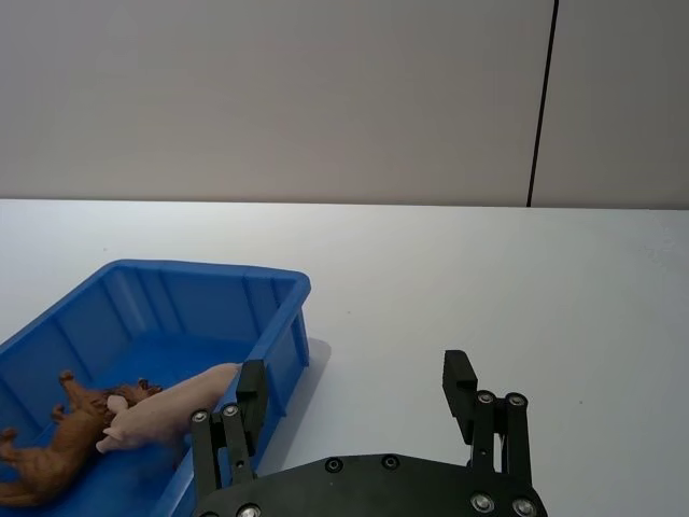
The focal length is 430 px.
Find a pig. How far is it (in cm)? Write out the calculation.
Pixel: (158, 419)
Endpoints: (163, 391), (178, 443)
Span in the image = sqrt((178 - 163)^2 + (443 - 391)^2) = 54 px
Actual span: about 3.2 cm
Depth = focal length * actual span / span in the image = 430 * 3.2 / 54 = 25.5 cm
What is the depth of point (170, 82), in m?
0.53
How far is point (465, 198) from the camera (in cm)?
52.0
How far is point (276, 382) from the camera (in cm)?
26.7
